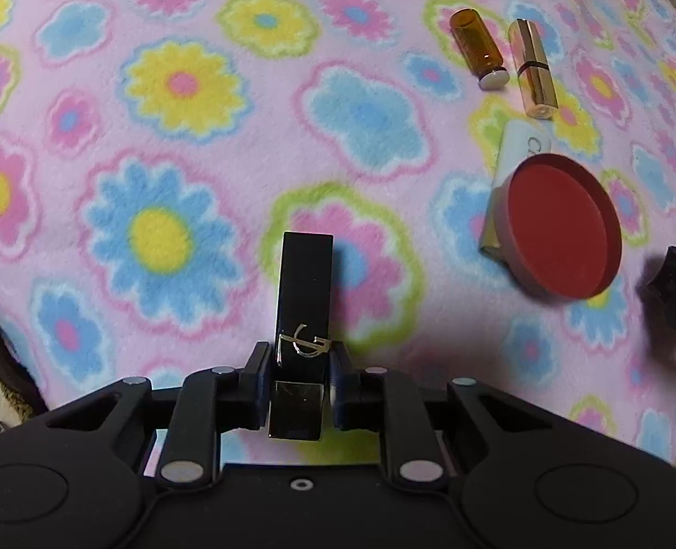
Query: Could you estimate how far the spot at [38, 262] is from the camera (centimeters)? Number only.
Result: 15.6
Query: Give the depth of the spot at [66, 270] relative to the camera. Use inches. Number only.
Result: 6.2
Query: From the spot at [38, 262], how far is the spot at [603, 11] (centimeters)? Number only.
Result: 52.8
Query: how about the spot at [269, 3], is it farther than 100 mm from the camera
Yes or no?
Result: Yes
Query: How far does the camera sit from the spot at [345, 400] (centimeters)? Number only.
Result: 10.3
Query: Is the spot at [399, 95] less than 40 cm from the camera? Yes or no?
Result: Yes
